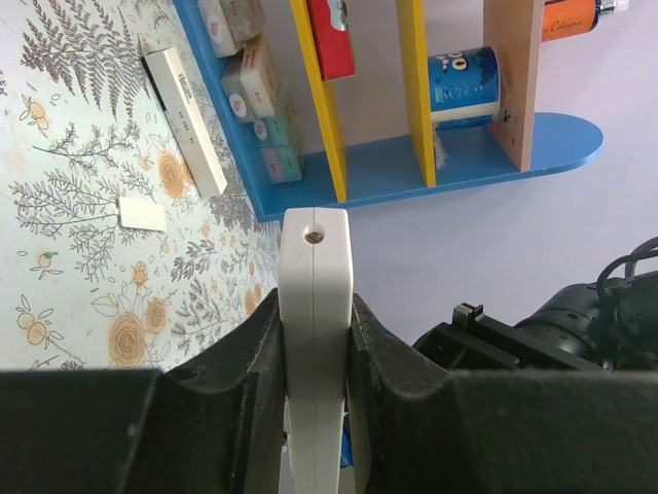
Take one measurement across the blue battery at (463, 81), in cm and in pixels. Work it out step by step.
Real size ~ 10.1 cm
Edge pixels: (461, 51), (468, 125)
Size in pixels = sqrt((468 - 461)**2 + (125 - 51)**2) = 74 px
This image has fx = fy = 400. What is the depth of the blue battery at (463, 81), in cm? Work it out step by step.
Distance from the camera = focal length * real size / size in pixels = 400 * 10.1 / 74 = 54.6 cm
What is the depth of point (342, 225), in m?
0.116
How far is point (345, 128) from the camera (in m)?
0.764
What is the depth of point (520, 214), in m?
0.744
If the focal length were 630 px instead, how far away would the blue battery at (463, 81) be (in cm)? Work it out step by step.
Distance from the camera = focal length * real size / size in pixels = 630 * 10.1 / 74 = 86.0 cm
